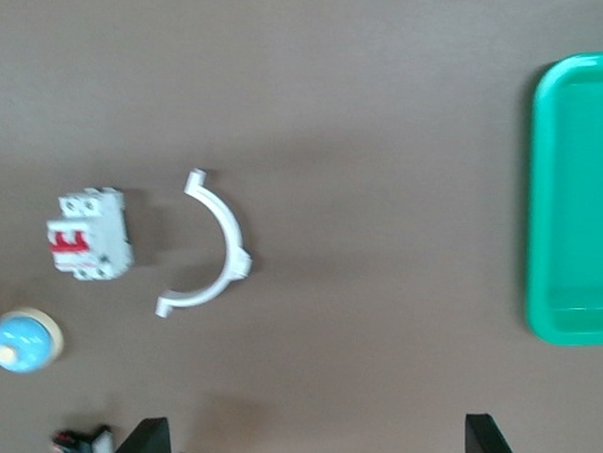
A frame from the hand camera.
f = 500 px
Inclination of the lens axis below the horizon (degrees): 73 degrees
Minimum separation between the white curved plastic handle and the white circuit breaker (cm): 3.7 cm
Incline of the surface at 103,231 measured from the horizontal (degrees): 90 degrees
